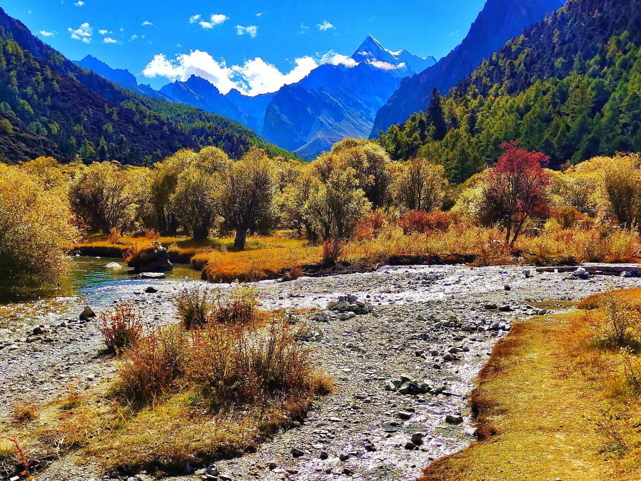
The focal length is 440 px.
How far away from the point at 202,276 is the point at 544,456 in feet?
91.1

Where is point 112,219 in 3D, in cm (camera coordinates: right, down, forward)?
(-2656, -260, 5379)

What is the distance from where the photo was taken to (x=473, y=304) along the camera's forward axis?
18.8 meters

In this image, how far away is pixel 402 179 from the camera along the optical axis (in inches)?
2188

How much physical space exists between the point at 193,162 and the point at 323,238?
29.5 meters

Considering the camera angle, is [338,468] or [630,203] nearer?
[338,468]

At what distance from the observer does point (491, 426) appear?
791 centimetres

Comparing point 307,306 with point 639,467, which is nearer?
point 639,467

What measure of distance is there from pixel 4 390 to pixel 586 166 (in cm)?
6845

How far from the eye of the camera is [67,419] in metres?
8.24

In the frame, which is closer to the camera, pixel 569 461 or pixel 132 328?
pixel 569 461

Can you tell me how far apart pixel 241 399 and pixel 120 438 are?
2540 mm

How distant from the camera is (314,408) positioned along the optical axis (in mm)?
9243

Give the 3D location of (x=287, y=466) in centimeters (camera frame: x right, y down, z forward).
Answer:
(-57, 378, 710)

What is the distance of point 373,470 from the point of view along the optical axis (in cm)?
697

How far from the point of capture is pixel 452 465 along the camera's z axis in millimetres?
6579

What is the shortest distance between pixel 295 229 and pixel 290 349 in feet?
149

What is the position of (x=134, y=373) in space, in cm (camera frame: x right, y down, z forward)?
(-428, 306, 951)

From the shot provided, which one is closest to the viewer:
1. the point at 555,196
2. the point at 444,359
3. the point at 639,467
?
the point at 639,467

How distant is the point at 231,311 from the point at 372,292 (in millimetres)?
9026

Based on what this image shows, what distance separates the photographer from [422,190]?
2171 inches

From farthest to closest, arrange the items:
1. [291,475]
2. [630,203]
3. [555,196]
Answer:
[555,196] > [630,203] > [291,475]

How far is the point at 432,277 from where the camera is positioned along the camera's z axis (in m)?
26.8
